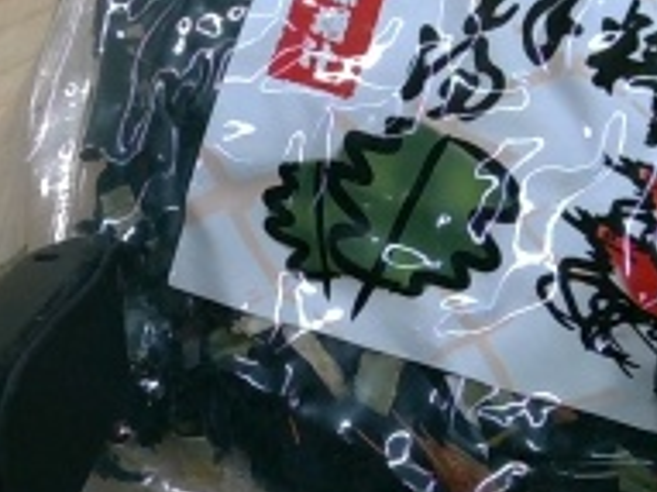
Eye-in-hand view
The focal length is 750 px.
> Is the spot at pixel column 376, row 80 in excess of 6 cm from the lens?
yes
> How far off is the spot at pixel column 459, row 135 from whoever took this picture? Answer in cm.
That's 11.1 cm.
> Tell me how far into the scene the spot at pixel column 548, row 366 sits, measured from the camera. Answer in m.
Maybe 0.106 m.
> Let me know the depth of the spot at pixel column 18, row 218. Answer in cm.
Somewhere near 12.6 cm.
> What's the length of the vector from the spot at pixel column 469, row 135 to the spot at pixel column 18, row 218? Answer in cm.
My estimate is 7.6 cm.
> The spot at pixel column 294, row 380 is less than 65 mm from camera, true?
no
